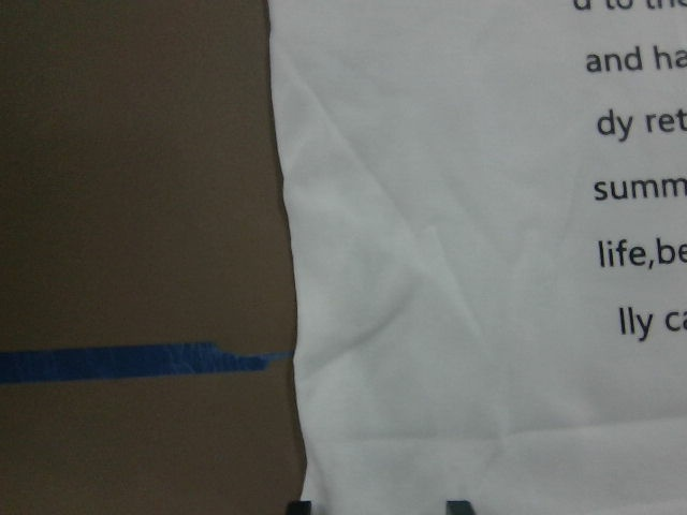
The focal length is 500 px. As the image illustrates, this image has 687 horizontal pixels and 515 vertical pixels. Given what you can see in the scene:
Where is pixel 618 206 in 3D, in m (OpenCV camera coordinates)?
(0.092, -0.018, 0.167)

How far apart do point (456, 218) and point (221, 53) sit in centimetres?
9.6

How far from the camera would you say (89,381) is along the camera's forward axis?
156 millimetres

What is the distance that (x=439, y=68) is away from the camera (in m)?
0.169

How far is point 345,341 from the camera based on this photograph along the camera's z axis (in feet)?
0.524

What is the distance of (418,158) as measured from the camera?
0.166 meters

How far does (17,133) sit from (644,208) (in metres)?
0.208

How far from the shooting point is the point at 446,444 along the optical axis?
15.9 centimetres

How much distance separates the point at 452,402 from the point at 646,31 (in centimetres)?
14.4

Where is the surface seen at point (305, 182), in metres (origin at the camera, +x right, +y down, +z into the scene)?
(-0.013, -0.025, 0.164)

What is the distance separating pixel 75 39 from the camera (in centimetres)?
16.4

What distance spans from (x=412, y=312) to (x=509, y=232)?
0.138ft

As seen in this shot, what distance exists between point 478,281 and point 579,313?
0.115 ft

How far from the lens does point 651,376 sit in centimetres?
16.3

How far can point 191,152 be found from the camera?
16.3 cm

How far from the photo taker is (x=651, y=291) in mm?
165

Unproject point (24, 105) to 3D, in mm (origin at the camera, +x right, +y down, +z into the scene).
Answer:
(-104, -50, 162)

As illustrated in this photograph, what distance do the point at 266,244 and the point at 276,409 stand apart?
0.173 ft
